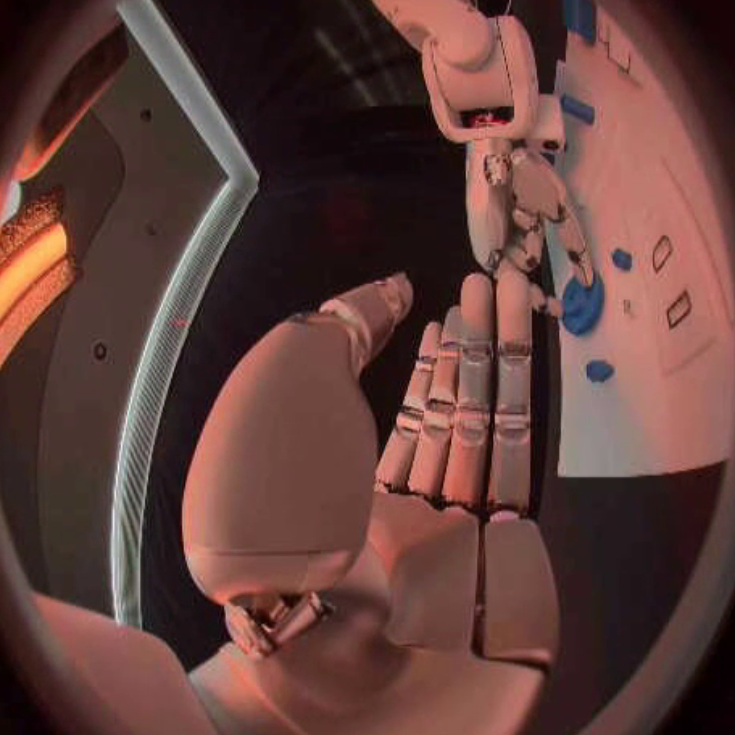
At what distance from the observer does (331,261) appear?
701 millimetres

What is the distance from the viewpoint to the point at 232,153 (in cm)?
93.0

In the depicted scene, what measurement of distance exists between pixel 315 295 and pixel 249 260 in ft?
1.52

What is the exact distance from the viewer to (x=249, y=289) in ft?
2.69

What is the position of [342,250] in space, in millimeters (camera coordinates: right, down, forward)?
(-82, -311, 695)

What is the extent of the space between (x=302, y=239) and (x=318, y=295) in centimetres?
25.3

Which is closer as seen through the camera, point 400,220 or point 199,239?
point 400,220

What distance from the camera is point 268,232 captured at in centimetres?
88.0

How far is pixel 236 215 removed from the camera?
3.443 feet

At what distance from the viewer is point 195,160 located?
79.3 cm

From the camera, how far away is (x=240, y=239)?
3.141 feet

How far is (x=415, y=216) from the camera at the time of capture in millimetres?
640

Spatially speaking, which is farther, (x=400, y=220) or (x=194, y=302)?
(x=194, y=302)

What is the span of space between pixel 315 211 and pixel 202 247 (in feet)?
2.29

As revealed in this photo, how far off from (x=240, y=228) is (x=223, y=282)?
291 millimetres

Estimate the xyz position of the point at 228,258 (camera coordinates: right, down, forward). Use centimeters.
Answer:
(-71.9, -45.2, 95.4)

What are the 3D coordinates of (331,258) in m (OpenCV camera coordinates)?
(-0.120, -0.293, 0.704)

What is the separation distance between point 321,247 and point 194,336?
0.74 metres

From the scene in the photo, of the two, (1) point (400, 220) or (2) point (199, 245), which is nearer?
(1) point (400, 220)

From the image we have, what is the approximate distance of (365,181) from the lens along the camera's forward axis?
2.489ft

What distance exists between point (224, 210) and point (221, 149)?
1.061ft
